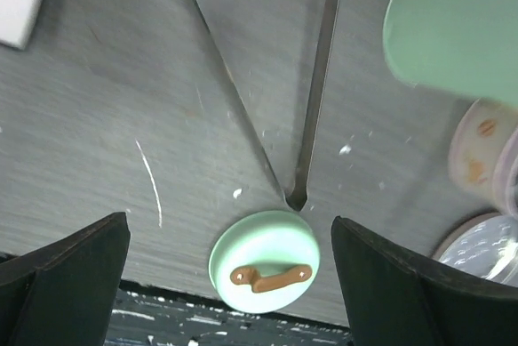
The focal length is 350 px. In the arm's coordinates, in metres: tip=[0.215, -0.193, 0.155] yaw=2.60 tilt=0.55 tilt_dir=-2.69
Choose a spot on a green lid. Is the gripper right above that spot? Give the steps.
Green lid: at (264, 260)
Going straight down, the gripper lands at: (173, 132)
Gap right in the picture ≈ 0.071 m
Gap up in the picture ≈ -0.120 m
Picture right, in the arm's axes = (cos(yaw), sin(yaw)) = (cos(2.60), sin(2.60)) = (-0.857, 0.516)
Picture up, in the arm's axes = (-sin(yaw), cos(yaw)) = (-0.516, -0.857)
Move = gap right × picture right + gap up × picture up = 0.071 × (-0.857, 0.516) + (-0.120) × (-0.516, -0.857) = (0.001, 0.139) m
New position = tip + move = (0.215, -0.193) + (0.001, 0.139) = (0.216, -0.054) m
Distance to move = √(0.001² + 0.139²) = 0.139 m
Lined up (within 0.02 m)? 0.139 ≥ 0.02, so no
